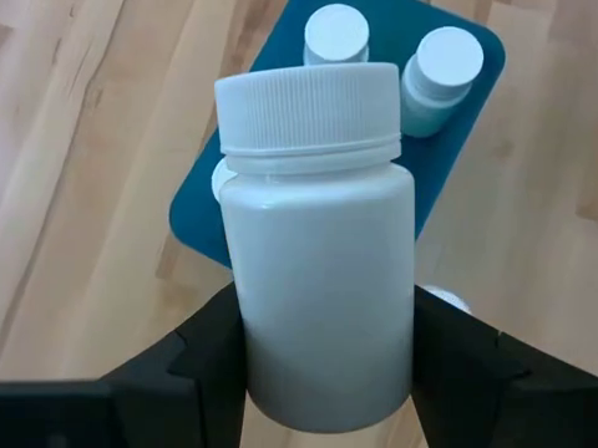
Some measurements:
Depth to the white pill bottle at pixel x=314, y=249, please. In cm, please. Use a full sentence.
Looking through the camera, the white pill bottle at pixel x=314, y=249 is about 7.0 centimeters away.

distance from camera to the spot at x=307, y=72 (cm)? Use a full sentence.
The spot at x=307, y=72 is at a depth of 6.6 centimeters.

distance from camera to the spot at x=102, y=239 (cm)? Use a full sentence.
Relative to the camera, the spot at x=102, y=239 sits at a depth of 28.6 centimeters.

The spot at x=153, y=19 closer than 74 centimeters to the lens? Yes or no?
yes

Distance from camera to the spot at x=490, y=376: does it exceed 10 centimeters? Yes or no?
no

